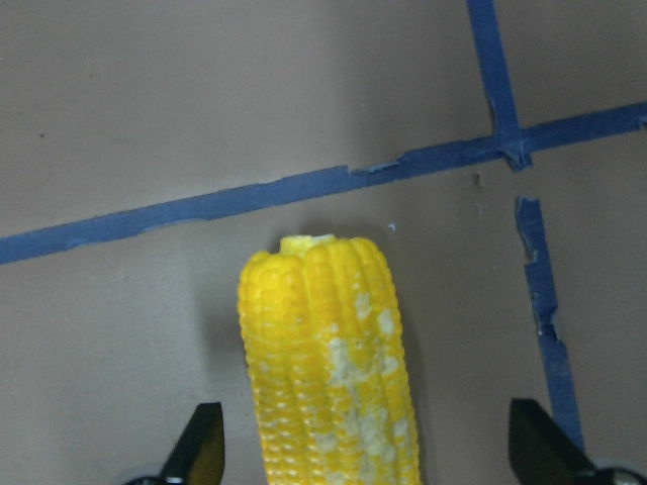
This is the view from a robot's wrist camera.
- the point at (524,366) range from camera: 179 mm
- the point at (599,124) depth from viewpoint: 176 mm
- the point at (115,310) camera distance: 178 mm
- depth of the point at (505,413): 180 mm
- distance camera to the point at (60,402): 180 mm
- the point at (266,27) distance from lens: 174 mm
